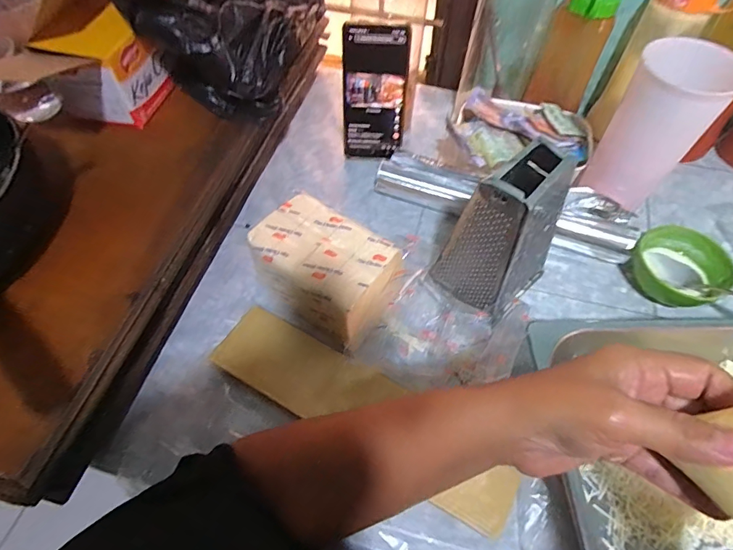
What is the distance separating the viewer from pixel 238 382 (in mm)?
411

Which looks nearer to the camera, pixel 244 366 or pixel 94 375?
pixel 94 375

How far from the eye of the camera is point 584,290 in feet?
1.581

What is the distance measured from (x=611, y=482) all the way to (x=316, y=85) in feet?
2.091

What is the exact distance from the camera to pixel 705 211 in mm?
544

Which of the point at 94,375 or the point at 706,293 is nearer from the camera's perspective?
the point at 94,375

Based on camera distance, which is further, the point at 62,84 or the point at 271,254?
the point at 62,84

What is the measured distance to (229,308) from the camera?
0.466m

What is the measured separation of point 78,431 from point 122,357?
6.1 cm

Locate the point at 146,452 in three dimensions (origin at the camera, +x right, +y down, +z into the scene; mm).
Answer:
(-195, 157, 384)

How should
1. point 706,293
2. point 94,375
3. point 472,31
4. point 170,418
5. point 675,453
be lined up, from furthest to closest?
point 472,31 > point 706,293 > point 170,418 > point 94,375 > point 675,453

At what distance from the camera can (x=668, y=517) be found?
13.89 inches

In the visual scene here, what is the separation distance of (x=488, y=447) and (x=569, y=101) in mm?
519

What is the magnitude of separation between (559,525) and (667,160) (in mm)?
362

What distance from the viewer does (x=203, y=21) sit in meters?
0.417

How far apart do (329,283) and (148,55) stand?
341mm

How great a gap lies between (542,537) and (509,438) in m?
0.175

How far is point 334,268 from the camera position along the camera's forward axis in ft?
1.322

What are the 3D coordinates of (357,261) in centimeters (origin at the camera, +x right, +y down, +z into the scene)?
(-0.8, -1.2, 40.7)

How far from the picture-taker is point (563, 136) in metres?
0.525

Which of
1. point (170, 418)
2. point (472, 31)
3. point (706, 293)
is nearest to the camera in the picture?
point (170, 418)

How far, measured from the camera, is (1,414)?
0.328 metres

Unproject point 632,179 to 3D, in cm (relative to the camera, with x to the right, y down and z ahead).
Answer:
(28.7, -10.3, 46.6)
